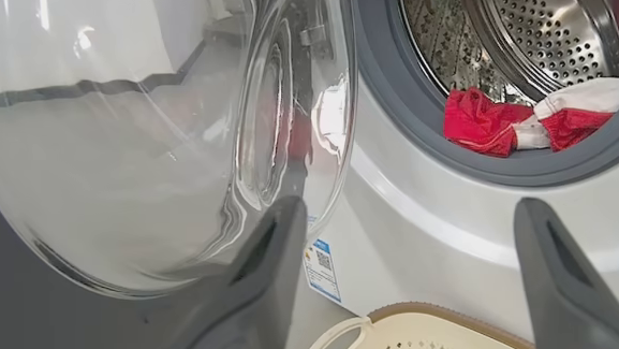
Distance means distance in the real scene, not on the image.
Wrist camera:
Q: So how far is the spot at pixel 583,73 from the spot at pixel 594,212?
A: 13.3 inches
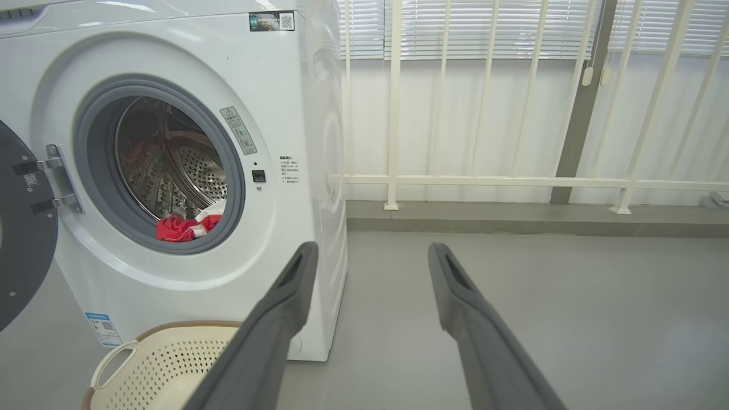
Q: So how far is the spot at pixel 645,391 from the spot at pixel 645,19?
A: 49.9 inches
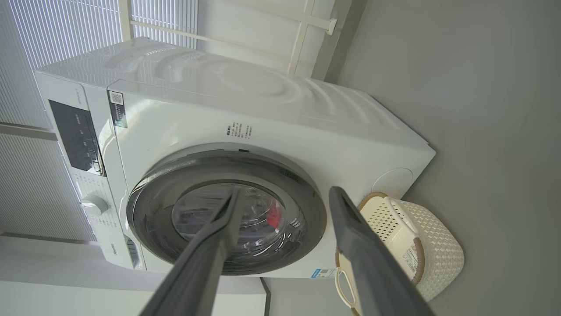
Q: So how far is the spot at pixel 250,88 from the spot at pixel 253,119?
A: 5.6 inches
